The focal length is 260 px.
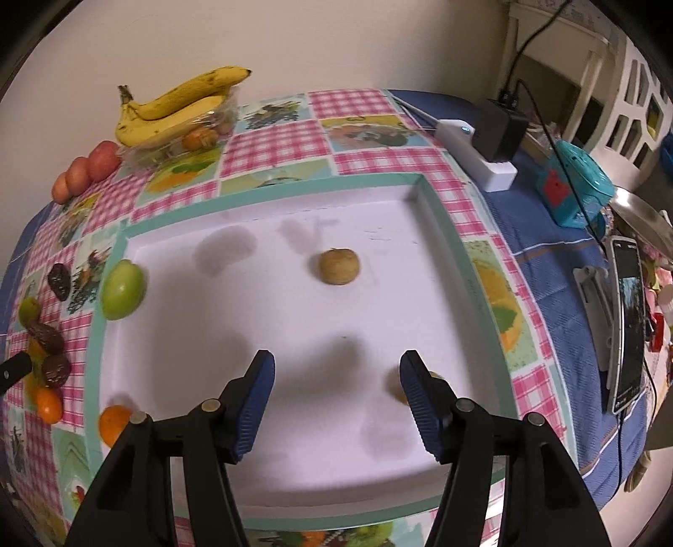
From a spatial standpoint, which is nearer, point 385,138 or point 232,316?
point 232,316

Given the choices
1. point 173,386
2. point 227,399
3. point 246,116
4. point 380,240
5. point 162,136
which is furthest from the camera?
point 246,116

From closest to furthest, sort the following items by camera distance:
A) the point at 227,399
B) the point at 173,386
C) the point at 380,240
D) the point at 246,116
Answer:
the point at 227,399 → the point at 173,386 → the point at 380,240 → the point at 246,116

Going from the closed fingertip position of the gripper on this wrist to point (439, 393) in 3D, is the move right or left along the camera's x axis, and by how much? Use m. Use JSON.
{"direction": "right", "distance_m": 0.035}

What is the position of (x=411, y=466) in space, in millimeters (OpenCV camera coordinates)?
(45, 105, 121)

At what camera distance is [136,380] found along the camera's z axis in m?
0.15

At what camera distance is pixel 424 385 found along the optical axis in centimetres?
8.5

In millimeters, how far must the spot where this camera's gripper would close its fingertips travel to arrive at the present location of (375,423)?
48

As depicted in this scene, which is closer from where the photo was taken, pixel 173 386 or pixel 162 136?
pixel 173 386

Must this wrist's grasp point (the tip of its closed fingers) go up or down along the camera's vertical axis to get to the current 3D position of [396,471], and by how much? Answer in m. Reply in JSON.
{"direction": "down", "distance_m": 0.070}

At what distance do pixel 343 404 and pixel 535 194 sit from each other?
316mm

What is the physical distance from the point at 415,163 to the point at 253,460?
0.945 feet

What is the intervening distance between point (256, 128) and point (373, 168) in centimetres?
20.1

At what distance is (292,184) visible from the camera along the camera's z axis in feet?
0.63

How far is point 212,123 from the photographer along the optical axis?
25.8 centimetres

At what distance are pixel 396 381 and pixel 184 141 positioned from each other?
14.34 inches

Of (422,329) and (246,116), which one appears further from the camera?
(246,116)

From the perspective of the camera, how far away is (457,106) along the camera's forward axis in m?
0.35

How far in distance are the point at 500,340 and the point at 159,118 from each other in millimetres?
460

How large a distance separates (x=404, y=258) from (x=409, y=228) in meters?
0.03

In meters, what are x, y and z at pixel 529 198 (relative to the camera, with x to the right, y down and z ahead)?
(0.227, -0.106, 0.224)

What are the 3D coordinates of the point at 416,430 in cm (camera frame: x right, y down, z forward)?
(4.8, 8.4, 13.2)

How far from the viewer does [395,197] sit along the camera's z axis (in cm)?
21.1

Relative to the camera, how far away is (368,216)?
207 mm

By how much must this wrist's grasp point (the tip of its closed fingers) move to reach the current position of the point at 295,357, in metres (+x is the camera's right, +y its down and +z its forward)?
(-0.026, 0.006, 0.027)

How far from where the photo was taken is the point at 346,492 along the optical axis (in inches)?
4.57

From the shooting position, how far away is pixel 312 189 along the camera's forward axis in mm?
197
